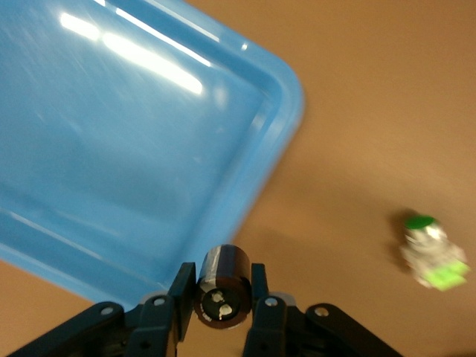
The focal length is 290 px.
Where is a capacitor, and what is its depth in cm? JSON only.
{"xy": [222, 306], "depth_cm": 14.5}
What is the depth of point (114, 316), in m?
0.107
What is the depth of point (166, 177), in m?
0.268
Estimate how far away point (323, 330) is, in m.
0.100
